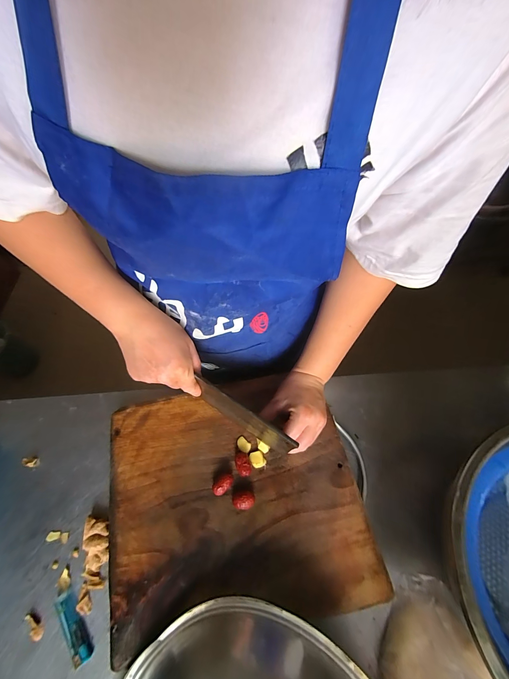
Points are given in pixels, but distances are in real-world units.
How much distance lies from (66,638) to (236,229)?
0.538 m

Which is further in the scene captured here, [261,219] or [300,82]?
[261,219]

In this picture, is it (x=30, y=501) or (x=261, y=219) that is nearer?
(x=261, y=219)

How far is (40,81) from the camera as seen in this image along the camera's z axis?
148 mm

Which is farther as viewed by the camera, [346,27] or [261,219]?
[261,219]

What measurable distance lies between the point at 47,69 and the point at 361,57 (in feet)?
0.541

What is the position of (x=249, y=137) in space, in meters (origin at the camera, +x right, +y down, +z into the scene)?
(-0.004, -0.119, 0.161)

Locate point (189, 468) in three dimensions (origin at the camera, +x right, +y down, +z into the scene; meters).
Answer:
(-0.100, 0.193, 0.423)

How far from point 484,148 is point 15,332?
1.915 m

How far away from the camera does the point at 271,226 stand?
0.192 metres

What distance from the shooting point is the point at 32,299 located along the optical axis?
157.9 centimetres

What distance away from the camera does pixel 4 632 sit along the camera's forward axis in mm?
362

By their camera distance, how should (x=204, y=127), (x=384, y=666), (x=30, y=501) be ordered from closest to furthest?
(x=204, y=127) → (x=384, y=666) → (x=30, y=501)

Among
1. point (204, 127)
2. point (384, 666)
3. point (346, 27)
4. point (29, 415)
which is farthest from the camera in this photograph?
point (29, 415)

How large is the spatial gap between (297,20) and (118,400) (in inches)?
19.81

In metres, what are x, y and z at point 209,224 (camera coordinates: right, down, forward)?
(-0.031, -0.078, 0.186)

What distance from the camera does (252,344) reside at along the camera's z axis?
42.2 cm

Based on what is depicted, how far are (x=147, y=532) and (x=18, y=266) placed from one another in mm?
1786

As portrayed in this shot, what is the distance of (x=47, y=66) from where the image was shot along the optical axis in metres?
0.142

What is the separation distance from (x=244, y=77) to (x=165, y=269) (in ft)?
0.482

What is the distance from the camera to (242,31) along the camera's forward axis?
13.3 centimetres

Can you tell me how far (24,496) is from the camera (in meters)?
0.429

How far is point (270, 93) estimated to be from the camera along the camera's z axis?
14.9cm
